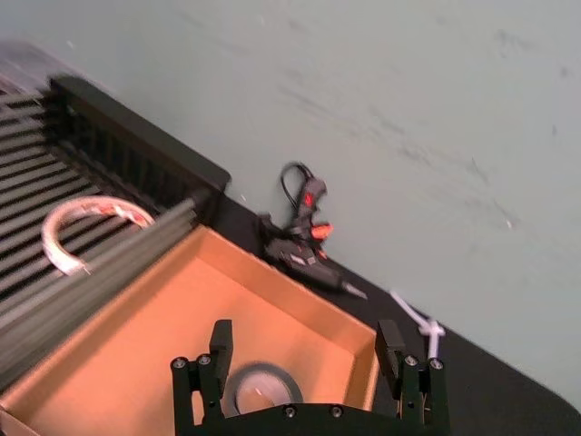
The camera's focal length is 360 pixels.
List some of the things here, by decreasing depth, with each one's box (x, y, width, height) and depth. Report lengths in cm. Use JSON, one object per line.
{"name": "white plastic connector", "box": [389, 290, 56, 69], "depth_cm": 40.2}
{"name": "black roller conveyor", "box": [0, 76, 230, 314], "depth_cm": 39.2}
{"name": "copper ring", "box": [42, 196, 112, 79], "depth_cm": 32.2}
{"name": "gray tape roll", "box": [222, 362, 81, 55], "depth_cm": 27.3}
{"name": "orange cardboard box", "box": [0, 226, 378, 210], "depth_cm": 25.3}

